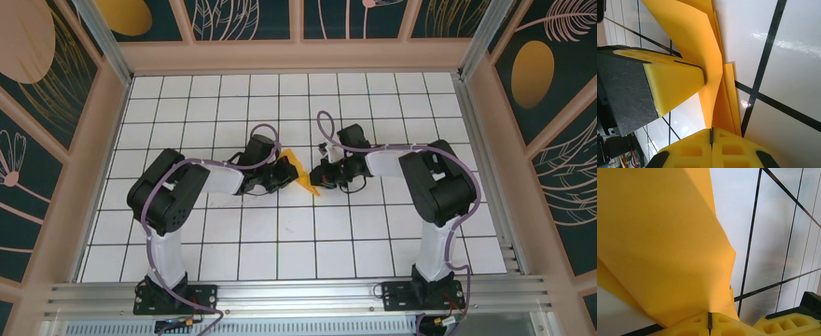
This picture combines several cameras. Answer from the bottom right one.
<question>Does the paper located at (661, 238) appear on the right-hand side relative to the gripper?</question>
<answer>nope</answer>
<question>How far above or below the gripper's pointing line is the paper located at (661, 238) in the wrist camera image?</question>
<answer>up 54 mm</answer>
